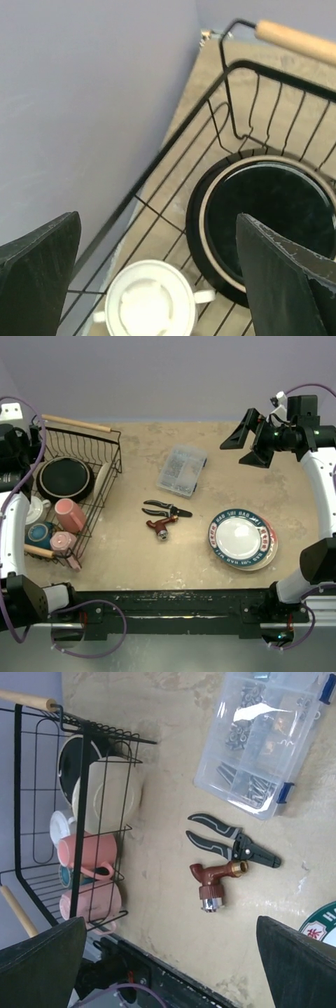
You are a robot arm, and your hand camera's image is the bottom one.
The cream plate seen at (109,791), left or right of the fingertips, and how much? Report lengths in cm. Looks like 10.5 cm left.
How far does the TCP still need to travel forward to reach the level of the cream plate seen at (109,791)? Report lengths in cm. I'd say 37.7 cm.
